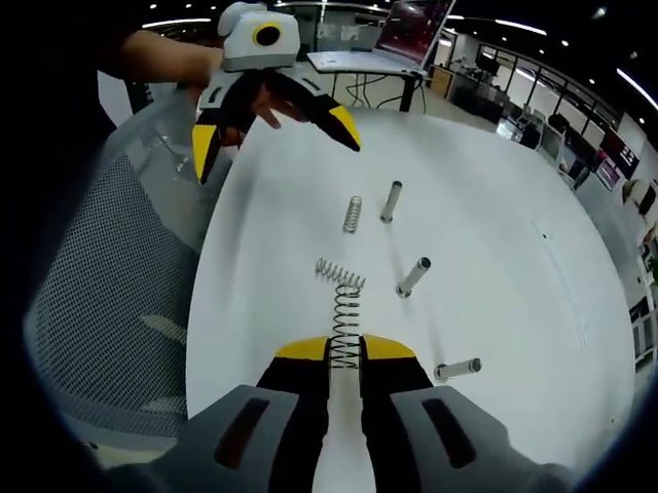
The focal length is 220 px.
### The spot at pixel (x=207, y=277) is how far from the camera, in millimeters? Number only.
208

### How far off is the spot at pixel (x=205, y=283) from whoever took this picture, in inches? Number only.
8.0

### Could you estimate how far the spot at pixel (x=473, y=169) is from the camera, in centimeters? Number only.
39.3

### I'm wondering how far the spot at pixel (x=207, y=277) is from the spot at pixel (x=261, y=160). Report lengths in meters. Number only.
0.227

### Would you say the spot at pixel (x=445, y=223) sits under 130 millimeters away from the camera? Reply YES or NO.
NO

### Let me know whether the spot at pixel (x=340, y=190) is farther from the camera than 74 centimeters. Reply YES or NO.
NO

